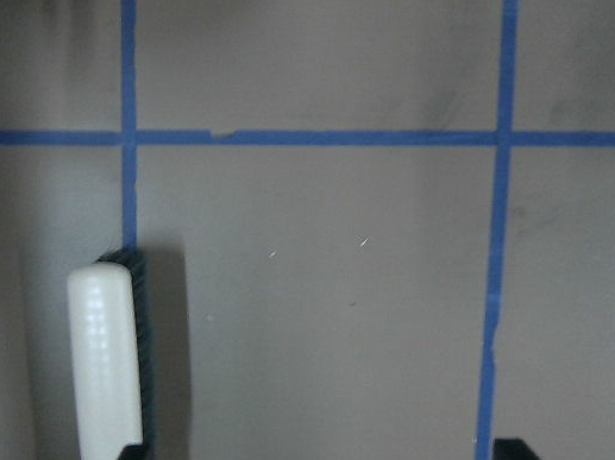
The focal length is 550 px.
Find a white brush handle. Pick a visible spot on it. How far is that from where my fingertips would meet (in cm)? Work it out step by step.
Where the fingertips would meet: pixel (321, 454), depth ≈ 16.0 cm
White brush handle: pixel (100, 290), depth ≈ 32.3 cm
Forward = object depth - fingertip depth = 32.3 - 16.0 = 16.3 cm
Right of the fingertips ≈ -11.7 cm
Down from the fingertips ≈ -3.8 cm
Distance = sqrt(forward^2 + right^2 + down^2) = sqrt(16.3^2 + (-11.7)^2 + (-3.8)^2) = 20.4 cm
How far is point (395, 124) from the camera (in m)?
0.36
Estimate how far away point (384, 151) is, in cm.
36.2
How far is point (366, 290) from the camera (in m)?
0.37
